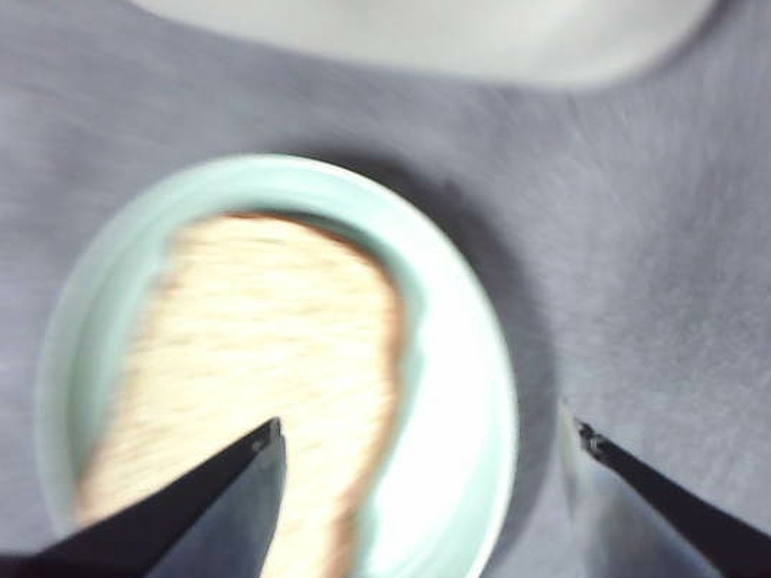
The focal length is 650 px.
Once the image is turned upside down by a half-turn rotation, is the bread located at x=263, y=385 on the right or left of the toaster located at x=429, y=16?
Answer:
Right
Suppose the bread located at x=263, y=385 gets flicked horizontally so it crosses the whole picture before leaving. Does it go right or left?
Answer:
Right
